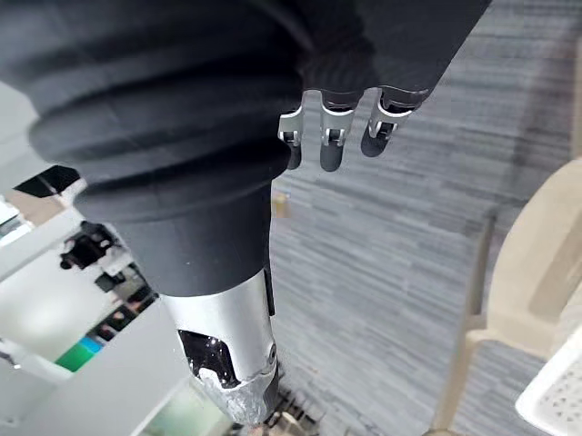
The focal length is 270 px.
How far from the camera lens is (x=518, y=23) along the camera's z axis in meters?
0.479

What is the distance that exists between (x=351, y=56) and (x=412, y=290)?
117.6 cm

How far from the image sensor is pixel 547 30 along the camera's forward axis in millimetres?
461

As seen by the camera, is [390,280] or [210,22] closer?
[210,22]

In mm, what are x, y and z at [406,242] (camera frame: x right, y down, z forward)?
(424, 53, 955)

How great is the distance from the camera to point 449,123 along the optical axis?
0.647 metres

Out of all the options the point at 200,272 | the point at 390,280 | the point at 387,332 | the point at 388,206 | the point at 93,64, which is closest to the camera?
the point at 93,64

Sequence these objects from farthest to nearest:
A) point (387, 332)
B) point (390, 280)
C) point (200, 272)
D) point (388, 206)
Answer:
point (387, 332) → point (390, 280) → point (388, 206) → point (200, 272)

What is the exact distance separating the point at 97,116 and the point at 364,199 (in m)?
0.950

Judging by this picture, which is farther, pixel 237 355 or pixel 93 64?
pixel 237 355

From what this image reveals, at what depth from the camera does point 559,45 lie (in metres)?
0.464

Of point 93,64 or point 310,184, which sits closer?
point 93,64

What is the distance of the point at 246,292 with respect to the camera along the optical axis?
0.233 ft

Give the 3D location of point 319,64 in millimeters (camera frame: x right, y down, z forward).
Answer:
(11, -52, 89)

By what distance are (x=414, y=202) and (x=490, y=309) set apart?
19.72 inches

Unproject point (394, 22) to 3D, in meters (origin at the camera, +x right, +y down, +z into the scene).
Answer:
(0.032, -0.060, 0.081)

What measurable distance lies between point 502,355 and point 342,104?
4.387ft

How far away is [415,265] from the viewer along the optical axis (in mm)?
1009

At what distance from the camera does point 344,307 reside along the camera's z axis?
5.137 ft

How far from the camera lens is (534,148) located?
0.582 metres

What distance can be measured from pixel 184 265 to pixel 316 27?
0.231ft

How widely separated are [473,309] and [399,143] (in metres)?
0.456

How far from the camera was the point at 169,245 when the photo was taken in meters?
0.059
